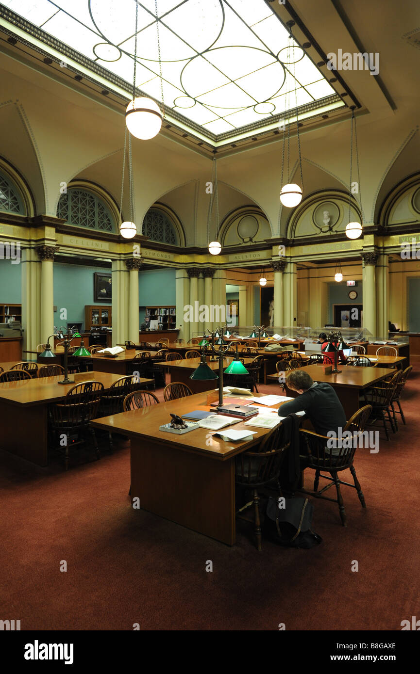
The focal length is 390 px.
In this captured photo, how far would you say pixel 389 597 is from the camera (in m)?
2.28

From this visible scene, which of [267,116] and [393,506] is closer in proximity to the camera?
[393,506]

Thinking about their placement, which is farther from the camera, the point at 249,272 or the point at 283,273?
the point at 249,272

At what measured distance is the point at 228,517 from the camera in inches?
107

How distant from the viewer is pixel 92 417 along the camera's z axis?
176 inches

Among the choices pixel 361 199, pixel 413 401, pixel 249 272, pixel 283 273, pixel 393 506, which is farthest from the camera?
pixel 249 272

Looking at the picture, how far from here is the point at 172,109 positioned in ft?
31.6

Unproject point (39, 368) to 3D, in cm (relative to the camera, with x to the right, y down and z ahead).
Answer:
(-262, 49, 598)

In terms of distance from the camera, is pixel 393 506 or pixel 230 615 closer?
pixel 230 615

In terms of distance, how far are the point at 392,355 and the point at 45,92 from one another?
9.68 meters

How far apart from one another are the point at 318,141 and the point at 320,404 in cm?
993

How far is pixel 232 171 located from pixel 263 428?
11606 mm

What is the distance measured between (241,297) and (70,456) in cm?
1606

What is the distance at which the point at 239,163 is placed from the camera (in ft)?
40.2

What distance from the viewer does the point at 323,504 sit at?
11.2ft

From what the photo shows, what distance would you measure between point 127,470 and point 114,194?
10620 mm

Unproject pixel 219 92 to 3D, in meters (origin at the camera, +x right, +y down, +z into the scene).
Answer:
(0.22, -5.57, 8.85)

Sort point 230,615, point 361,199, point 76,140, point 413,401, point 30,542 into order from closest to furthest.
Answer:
point 230,615 → point 30,542 → point 413,401 → point 76,140 → point 361,199

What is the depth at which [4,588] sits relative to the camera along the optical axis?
233cm

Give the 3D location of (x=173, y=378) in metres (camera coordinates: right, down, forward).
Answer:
(-0.69, 0.79, 7.36)

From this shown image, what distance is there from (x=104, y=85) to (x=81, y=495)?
8.08 m

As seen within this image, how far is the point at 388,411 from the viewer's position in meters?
5.42

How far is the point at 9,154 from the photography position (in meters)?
9.78
